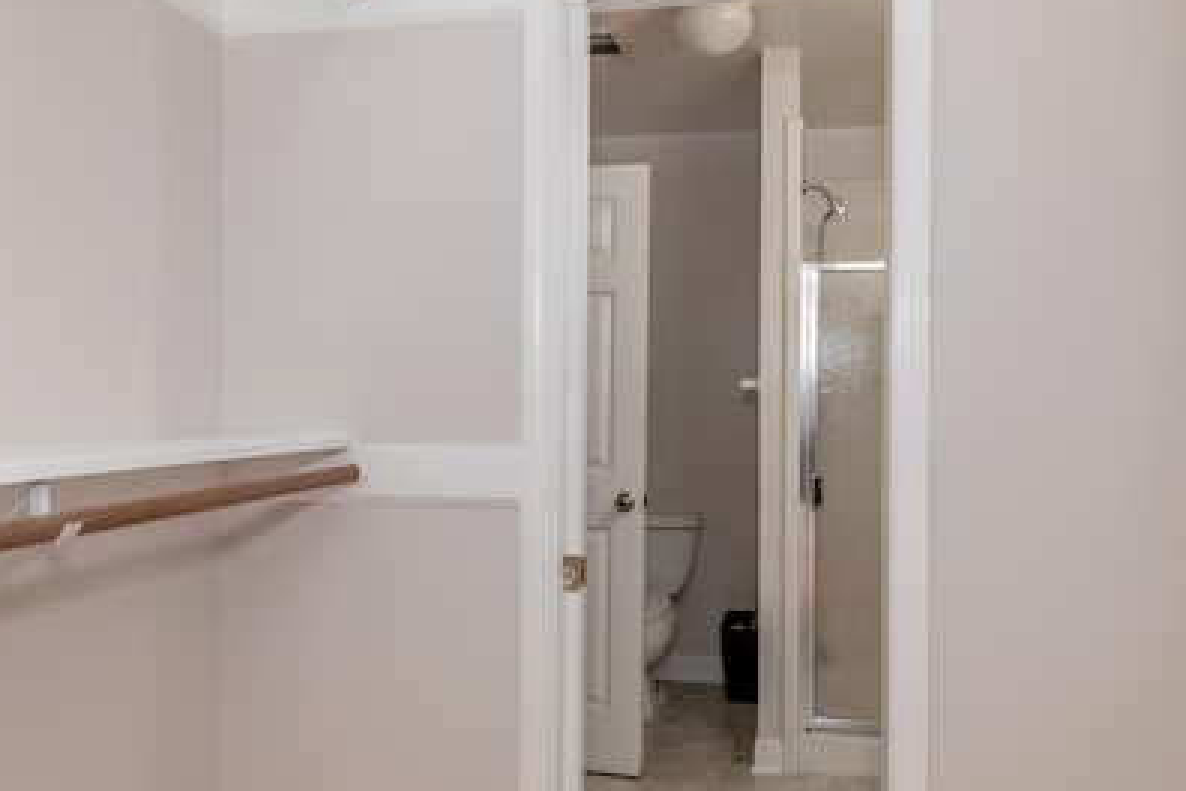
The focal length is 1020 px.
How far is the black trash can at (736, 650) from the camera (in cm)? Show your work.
Endpoints: (738, 609), (738, 704)
Real size ≈ 38.3 cm
Size in the image = 704 − 609 = 95 px
Depth = focal length × real size / size in the image = 1020 × 38.3 / 95 = 411.2 cm
